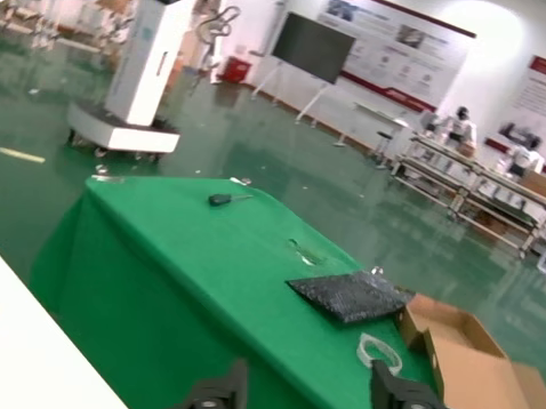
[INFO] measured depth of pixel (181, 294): 3 feet
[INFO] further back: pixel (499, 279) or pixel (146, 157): pixel (499, 279)
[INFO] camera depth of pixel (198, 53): 22 feet
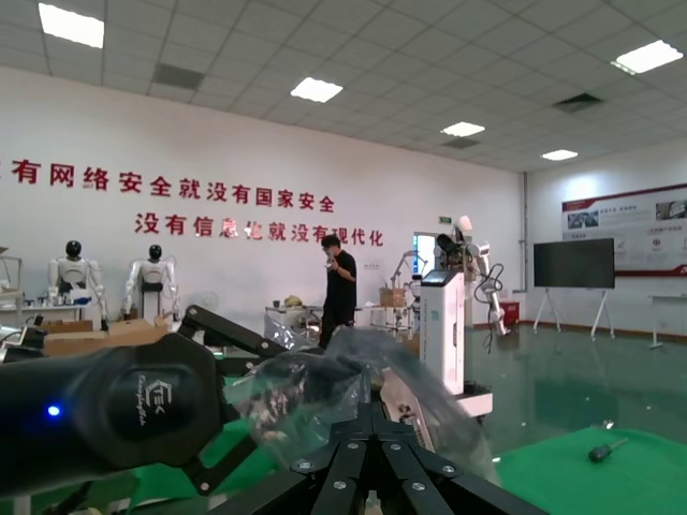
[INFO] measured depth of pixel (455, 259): 11 feet
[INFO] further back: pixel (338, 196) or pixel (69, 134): pixel (338, 196)
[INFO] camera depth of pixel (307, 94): 18 feet
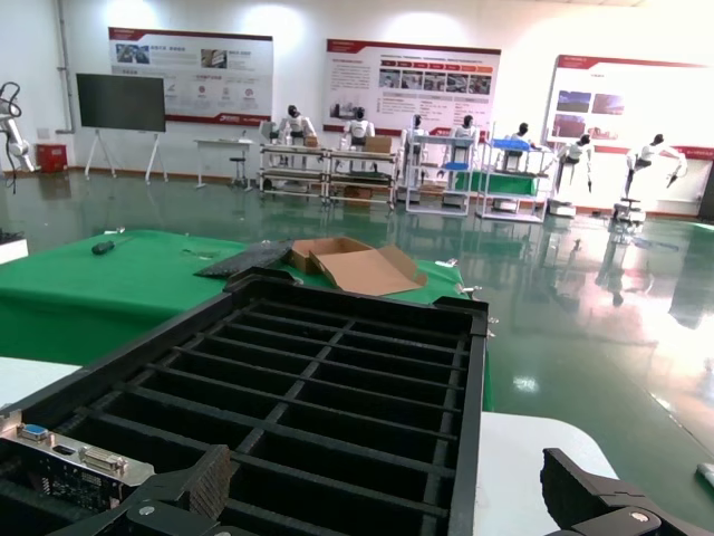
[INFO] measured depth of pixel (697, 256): 16 feet
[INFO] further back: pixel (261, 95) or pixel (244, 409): pixel (261, 95)
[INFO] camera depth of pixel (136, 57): 22 feet
